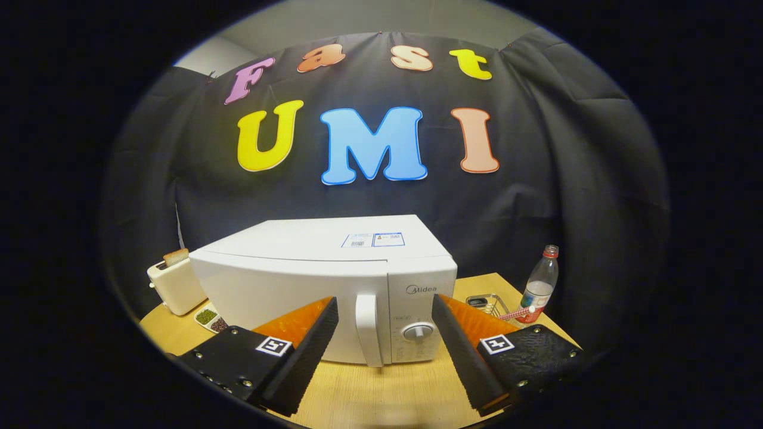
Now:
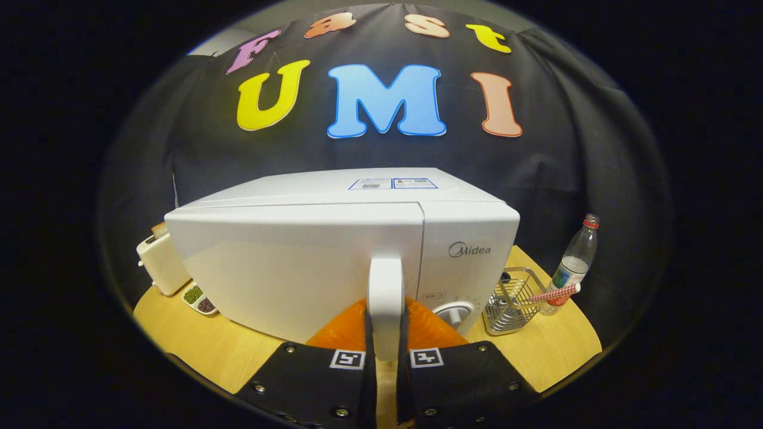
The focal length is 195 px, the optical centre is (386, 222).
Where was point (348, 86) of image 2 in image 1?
[338, 133]
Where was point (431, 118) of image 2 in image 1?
[413, 163]
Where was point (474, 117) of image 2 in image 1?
[453, 155]
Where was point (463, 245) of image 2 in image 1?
[416, 286]
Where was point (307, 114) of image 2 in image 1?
[302, 158]
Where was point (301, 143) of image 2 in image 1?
[299, 187]
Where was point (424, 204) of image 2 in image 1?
[391, 261]
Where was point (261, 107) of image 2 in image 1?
[260, 148]
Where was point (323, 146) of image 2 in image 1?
[318, 191]
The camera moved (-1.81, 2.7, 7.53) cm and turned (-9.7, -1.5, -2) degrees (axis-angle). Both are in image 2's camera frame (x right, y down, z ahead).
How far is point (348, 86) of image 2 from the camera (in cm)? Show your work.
Match in image 1: (338, 133)
Lens distortion: too large to triangulate
Depth ≈ 44.6 cm
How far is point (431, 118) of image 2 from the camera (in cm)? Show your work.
Match in image 1: (413, 163)
Lens distortion: too large to triangulate
Depth ≈ 48.3 cm
